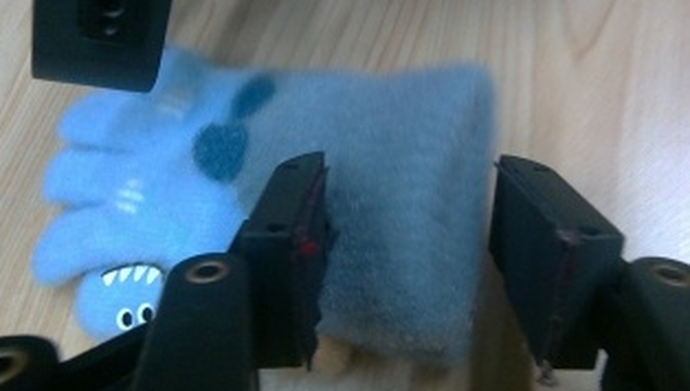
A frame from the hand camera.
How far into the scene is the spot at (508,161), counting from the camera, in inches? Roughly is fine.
Roughly 4 in.

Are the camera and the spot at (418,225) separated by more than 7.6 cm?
yes

